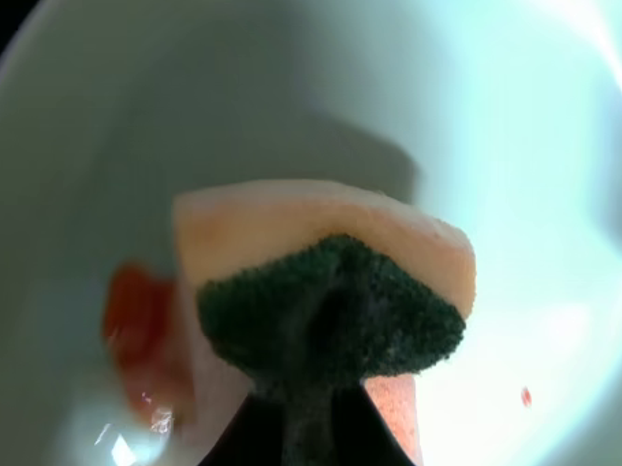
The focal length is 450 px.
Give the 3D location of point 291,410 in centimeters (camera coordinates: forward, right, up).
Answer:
(8.2, -0.4, -3.3)

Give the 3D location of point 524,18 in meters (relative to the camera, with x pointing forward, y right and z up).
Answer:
(0.107, 0.052, 0.052)

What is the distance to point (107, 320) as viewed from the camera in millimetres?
92

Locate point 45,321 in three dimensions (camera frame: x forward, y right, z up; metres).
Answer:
(0.088, -0.054, -0.018)

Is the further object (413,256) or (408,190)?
(408,190)

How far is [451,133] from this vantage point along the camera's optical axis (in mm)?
111

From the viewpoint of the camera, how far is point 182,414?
0.308ft

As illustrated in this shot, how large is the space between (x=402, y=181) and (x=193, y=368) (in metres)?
0.064

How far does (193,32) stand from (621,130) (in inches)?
4.42

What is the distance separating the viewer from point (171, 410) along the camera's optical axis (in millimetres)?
94

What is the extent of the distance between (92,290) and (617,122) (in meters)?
0.138

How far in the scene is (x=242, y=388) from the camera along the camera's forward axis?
0.090 metres

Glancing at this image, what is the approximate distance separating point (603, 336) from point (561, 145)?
0.207ft

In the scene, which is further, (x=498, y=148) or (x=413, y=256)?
(x=498, y=148)

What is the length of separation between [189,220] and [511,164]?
82 mm

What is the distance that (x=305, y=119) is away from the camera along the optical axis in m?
0.098

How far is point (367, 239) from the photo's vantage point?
0.273ft

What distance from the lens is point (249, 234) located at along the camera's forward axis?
84 millimetres

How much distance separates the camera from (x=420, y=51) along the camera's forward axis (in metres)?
0.104

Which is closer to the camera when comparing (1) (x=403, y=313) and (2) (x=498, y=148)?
(1) (x=403, y=313)

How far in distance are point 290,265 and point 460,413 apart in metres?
0.075
